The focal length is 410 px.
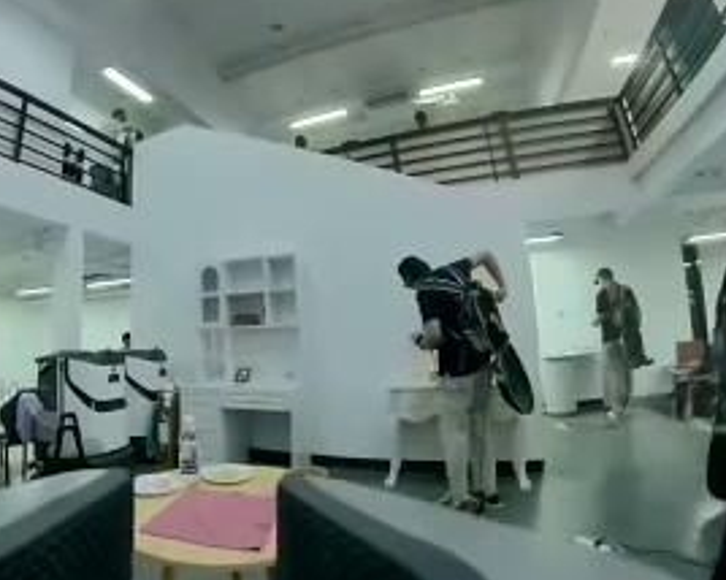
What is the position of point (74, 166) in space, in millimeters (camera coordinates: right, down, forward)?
(-3029, -1379, 3526)

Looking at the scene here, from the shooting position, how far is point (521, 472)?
3.00 m

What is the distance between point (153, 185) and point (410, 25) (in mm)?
4316

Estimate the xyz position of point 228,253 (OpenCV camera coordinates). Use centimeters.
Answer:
(-129.4, -36.3, 385.3)

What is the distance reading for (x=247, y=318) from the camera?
12.178ft

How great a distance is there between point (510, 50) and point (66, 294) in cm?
715.3

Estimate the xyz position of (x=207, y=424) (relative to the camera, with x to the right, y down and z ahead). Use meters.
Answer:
(-1.269, 1.177, 3.229)

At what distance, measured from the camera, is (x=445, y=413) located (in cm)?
279.3

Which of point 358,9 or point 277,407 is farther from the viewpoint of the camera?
point 358,9

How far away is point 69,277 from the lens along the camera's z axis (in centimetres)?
334.9

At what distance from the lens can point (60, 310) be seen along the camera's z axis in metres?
3.29

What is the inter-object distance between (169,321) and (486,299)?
299.9 cm

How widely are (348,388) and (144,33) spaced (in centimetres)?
522.2

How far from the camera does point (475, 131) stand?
5.40 meters

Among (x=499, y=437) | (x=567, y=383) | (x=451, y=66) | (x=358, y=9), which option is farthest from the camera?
(x=451, y=66)

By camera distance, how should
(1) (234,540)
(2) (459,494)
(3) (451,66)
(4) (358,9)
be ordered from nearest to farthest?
(1) (234,540)
(2) (459,494)
(4) (358,9)
(3) (451,66)

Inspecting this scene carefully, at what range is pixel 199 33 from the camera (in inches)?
191.69

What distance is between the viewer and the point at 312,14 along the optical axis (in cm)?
505.6

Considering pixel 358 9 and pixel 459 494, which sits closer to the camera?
pixel 459 494

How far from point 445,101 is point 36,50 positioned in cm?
592.8

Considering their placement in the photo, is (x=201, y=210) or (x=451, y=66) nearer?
(x=201, y=210)

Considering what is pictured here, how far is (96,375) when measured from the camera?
2801 millimetres

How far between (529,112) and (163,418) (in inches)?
221.64
